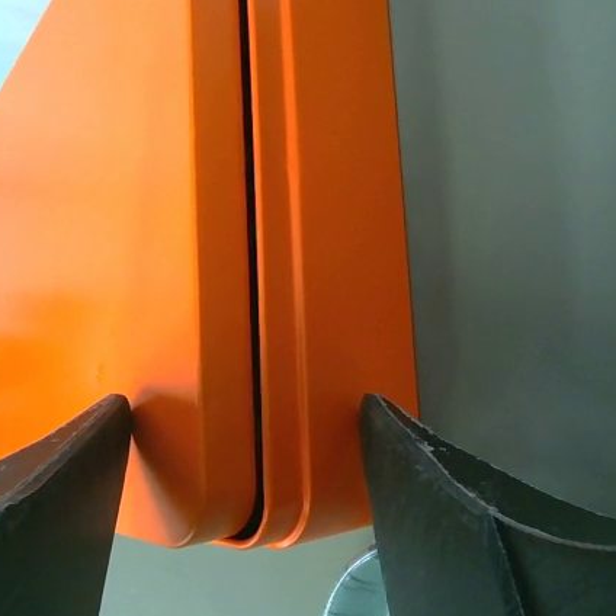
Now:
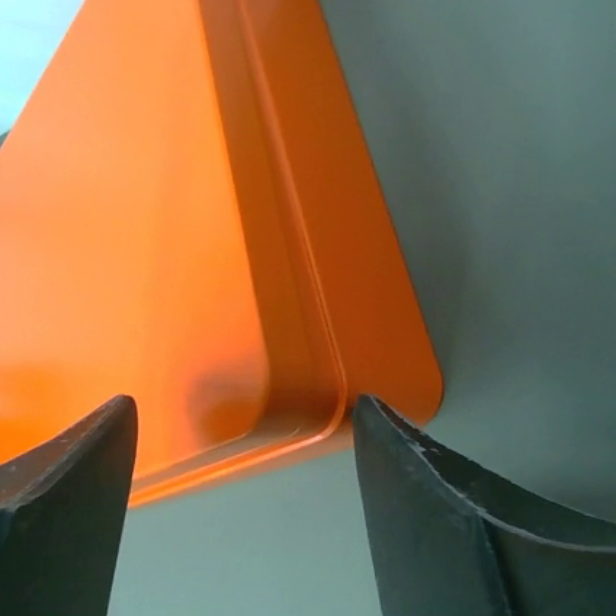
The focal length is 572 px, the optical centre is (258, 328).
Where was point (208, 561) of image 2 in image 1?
[166, 556]
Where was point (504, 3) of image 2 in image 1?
[474, 13]
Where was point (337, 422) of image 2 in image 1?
moved
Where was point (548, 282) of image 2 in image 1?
[497, 303]
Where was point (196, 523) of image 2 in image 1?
hidden
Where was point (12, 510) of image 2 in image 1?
on the gripper
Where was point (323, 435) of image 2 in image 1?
moved
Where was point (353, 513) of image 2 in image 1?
hidden
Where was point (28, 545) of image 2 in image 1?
on the gripper
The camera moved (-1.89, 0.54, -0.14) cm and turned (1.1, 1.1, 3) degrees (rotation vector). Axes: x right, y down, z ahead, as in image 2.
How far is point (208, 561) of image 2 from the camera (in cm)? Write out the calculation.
Match in image 1: (166, 556)
Lens distortion: small
With the camera's turn undone = (166, 556) rotated by (-1.1, -1.1, -3) degrees = (166, 574)
Disparity in x = 166 - 208 = -42 px
Pixels from centre = 166 - 258 = -92 px
Depth = (focal length * move right - pixels from centre * move ahead) / disparity = (572 * (-1.89) - (-92) * (-0.14)) / (-42) = (-1081.08 - 12.88) / (-42) = -1093.96 / (-42) = 26.0 cm
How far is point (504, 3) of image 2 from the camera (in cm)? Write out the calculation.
Match in image 1: (474, 13)
Lens distortion: small
With the camera's turn undone = (474, 13) rotated by (-1.1, -1.1, -3) degrees = (443, 19)
Disparity in x = 443 - 504 = -61 px
Pixels from centre = 443 - 258 = 185 px
Depth = (focal length * move right - pixels from centre * move ahead) / disparity = (572 * (-1.89) - 185 * (-0.14)) / (-61) = (-1081.08 - (-25.9)) / (-61) = -1055.18 / (-61) = 17.3 cm
